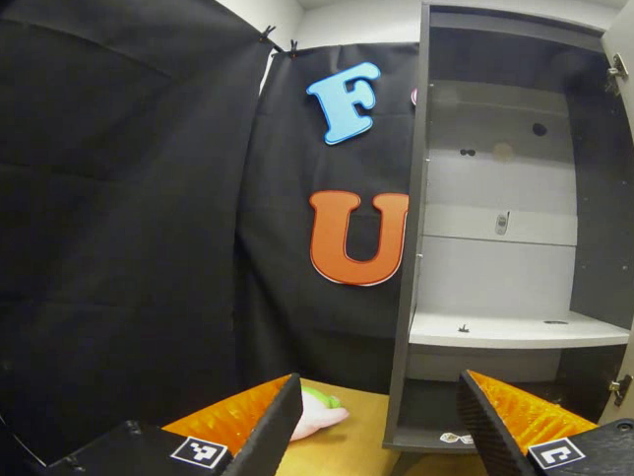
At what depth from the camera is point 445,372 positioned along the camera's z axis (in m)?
0.560

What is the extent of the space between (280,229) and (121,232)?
0.463m

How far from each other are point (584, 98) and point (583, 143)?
0.113 meters

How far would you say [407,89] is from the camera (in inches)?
32.55

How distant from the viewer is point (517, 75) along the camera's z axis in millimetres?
471

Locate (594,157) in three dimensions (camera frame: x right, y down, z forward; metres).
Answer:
(0.496, -0.177, 0.394)

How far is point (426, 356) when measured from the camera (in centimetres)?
57.6

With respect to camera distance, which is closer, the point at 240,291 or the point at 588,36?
the point at 588,36

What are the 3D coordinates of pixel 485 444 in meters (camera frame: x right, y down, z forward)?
(0.057, 0.090, 0.082)

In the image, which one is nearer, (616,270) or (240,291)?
(616,270)

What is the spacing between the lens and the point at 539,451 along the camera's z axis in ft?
0.168

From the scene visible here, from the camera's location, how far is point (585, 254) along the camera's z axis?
1.423ft

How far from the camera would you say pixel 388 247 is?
2.630ft

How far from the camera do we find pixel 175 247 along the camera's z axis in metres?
0.823

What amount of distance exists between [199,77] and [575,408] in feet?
4.151

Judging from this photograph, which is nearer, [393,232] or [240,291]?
[393,232]

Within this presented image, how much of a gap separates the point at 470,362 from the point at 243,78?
1.092 m
